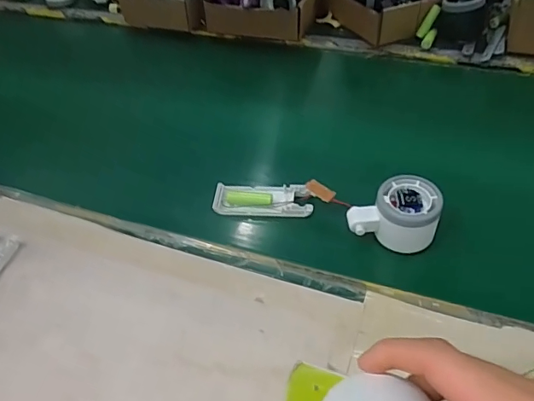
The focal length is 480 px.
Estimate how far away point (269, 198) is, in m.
0.511
